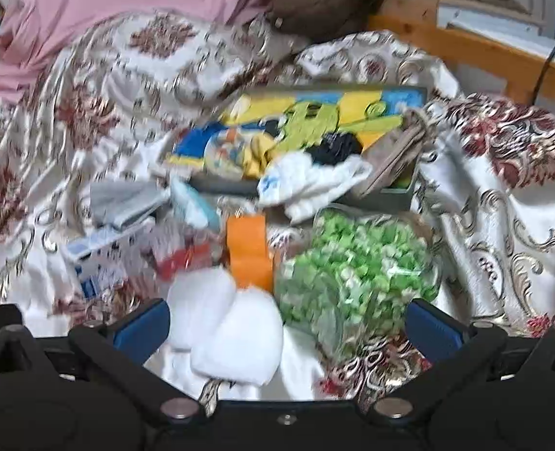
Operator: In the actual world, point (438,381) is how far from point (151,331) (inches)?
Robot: About 3.5 inches
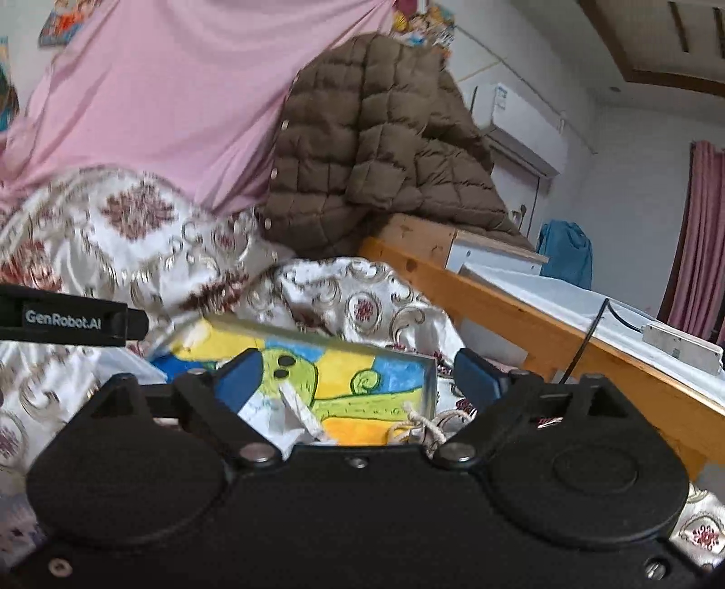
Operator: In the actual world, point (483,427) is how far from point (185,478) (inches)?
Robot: About 2.4 inches
